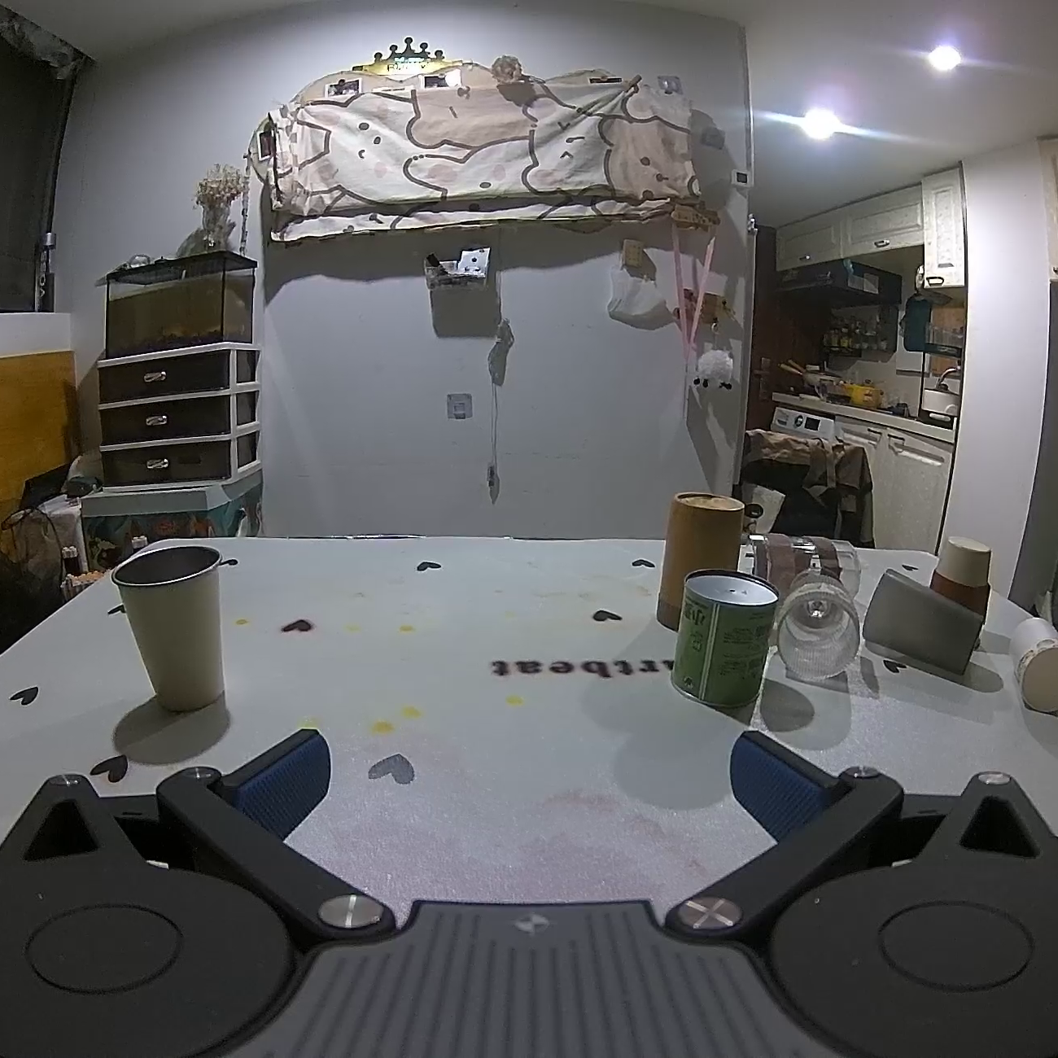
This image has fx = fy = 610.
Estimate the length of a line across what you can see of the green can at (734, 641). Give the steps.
Real size: about 6.8 cm
Opposite edges: (678, 630), (768, 648)
Size in the image = sqrt((768 - 678)^2 + (648 - 630)^2) = 92 px
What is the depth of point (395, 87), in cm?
98.0
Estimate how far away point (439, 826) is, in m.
0.31
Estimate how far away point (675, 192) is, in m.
1.08
